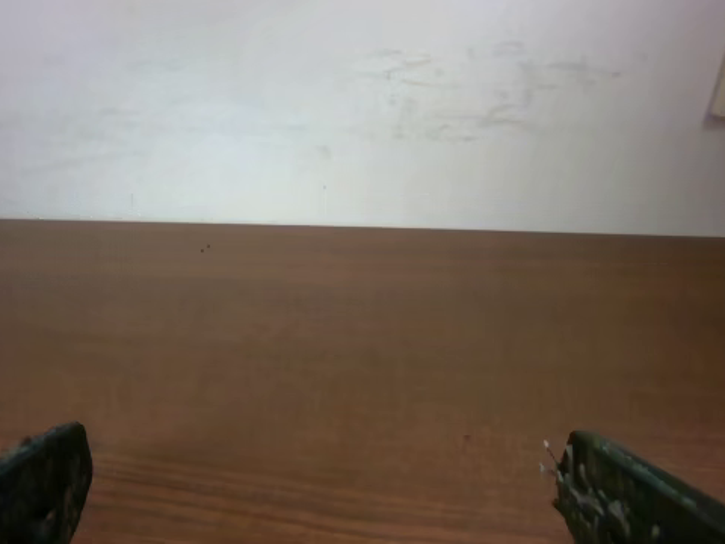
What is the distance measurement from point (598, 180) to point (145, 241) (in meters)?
0.55

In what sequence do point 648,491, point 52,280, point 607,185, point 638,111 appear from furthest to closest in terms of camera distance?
point 607,185 → point 638,111 → point 52,280 → point 648,491

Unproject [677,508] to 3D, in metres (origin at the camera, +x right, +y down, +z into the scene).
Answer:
(0.042, 0.031, 0.068)

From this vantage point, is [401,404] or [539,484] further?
[401,404]

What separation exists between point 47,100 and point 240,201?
271mm

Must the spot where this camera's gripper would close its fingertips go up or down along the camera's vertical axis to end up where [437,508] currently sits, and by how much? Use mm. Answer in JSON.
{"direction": "down", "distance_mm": 99}

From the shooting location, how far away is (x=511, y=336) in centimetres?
42.9

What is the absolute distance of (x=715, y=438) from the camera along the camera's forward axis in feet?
1.08

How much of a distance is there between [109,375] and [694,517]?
0.40 metres

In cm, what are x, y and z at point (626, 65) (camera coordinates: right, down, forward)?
(27.5, -21.6, 52.9)

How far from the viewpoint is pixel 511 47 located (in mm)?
528

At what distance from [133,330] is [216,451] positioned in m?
0.17

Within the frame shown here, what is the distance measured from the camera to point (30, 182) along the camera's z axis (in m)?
0.64

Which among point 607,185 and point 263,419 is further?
point 607,185

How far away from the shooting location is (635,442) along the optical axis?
327mm

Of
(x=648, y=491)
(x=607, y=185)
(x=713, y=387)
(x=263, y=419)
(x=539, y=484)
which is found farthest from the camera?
(x=607, y=185)

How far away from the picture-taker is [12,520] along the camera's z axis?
0.228 feet

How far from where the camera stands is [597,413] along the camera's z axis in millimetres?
348

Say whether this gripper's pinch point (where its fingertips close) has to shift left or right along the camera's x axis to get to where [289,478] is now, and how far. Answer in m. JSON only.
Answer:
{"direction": "left", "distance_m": 0.038}

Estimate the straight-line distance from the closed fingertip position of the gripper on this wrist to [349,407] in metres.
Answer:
0.26

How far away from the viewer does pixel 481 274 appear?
20.65 inches

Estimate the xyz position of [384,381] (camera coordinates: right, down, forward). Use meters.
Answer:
(0.016, 0.083, 0.375)

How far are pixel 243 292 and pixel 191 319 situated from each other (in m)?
0.06

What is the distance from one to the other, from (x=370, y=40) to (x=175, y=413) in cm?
42.6

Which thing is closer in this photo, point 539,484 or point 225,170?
point 539,484

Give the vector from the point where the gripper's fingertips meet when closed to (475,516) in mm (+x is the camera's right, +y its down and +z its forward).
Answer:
(69, 101, 183)

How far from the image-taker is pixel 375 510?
0.912 feet
